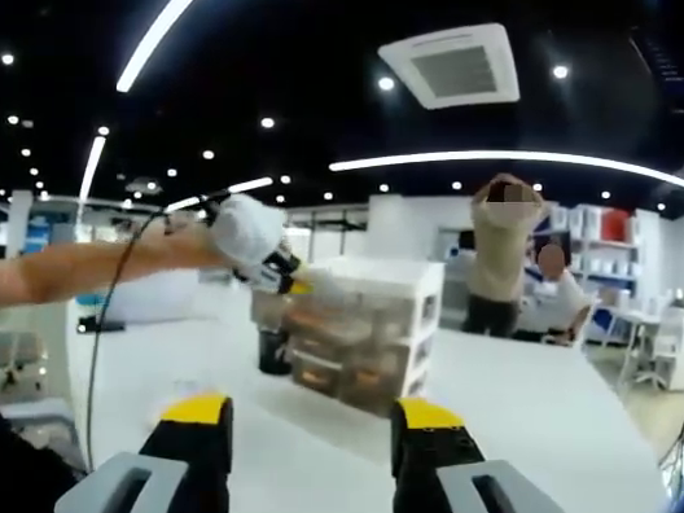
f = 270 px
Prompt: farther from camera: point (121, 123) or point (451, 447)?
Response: point (121, 123)

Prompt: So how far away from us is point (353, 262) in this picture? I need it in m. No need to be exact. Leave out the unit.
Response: 0.5

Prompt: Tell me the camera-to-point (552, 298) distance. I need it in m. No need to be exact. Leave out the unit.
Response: 2.3

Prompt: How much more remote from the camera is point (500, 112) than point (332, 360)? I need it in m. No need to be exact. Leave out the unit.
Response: 2.0

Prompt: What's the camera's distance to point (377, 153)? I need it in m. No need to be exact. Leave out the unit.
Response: 3.9

